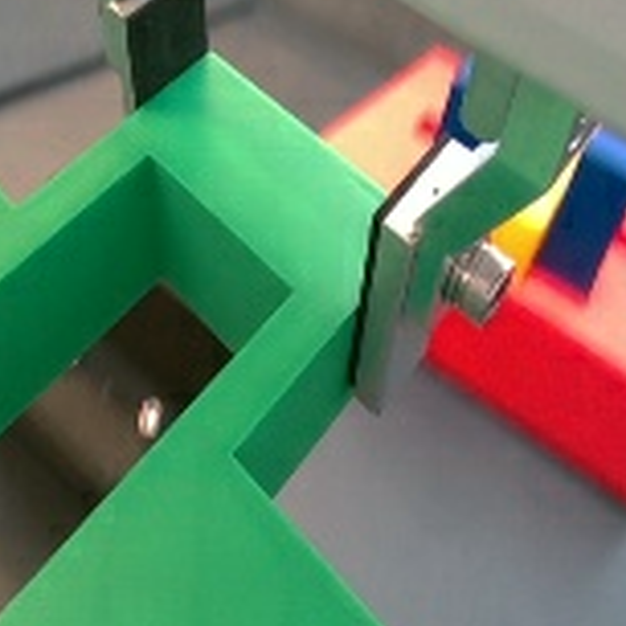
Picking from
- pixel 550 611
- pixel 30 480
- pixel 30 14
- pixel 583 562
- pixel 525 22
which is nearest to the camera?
pixel 525 22

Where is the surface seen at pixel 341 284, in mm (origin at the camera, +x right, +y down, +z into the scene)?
(6, -4, 135)

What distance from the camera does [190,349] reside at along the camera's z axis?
11.41 inches

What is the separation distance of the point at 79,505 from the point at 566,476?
252 millimetres

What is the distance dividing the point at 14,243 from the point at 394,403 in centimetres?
25.0

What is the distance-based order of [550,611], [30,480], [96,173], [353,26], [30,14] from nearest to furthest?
[96,173] < [30,480] < [550,611] < [30,14] < [353,26]

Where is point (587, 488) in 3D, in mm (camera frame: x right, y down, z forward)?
(144, 71, 351)

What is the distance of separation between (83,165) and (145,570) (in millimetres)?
78

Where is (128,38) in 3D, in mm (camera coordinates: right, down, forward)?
(-43, -48, 149)

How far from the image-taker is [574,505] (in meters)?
0.341

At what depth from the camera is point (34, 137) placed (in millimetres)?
429

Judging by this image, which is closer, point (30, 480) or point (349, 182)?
point (349, 182)

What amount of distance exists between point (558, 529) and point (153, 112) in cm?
26.2

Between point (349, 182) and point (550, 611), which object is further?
point (550, 611)

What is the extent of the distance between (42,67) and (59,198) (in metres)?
0.382

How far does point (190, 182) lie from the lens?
14.6cm

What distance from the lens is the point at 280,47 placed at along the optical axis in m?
0.644

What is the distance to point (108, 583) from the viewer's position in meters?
0.100

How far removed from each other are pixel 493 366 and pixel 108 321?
0.820 ft

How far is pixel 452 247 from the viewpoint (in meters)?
0.122

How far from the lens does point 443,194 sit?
0.118 m

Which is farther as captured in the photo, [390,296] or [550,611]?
[550,611]

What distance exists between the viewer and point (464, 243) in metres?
0.120
